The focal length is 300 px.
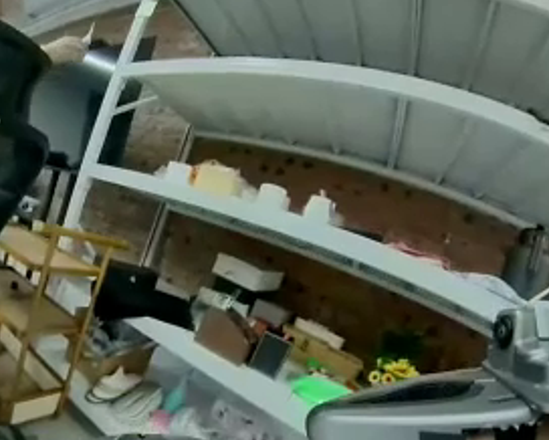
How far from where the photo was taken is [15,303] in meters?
0.781

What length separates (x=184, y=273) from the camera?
1533mm

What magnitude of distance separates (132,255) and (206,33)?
4.100ft

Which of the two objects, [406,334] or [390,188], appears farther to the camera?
[390,188]

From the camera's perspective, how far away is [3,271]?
98.0 centimetres

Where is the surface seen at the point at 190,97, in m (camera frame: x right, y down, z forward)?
(-0.304, -0.501, 1.226)

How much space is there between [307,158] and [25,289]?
1.374 m

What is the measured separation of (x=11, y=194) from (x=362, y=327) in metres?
1.330

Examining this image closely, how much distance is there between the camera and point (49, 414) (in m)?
0.766

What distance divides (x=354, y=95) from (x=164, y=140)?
120.0 centimetres

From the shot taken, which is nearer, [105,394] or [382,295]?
[105,394]

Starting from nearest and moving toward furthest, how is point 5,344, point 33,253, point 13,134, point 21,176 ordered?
1. point 13,134
2. point 21,176
3. point 33,253
4. point 5,344

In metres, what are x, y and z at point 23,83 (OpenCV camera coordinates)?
(-0.450, -0.303, 0.465)

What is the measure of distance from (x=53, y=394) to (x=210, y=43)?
1789 millimetres

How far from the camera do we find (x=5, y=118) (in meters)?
0.438

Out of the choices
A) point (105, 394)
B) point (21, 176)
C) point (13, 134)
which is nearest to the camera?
point (13, 134)

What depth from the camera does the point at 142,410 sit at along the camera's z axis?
0.883 m

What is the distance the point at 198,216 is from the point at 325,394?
104.3 centimetres

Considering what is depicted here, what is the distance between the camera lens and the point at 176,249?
5.151ft

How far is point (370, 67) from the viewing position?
144.7 centimetres

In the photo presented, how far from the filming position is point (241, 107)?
48.27 inches

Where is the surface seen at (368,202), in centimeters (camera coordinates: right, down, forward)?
(39.6, -7.7, 141.4)

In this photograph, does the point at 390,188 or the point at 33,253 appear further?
the point at 390,188
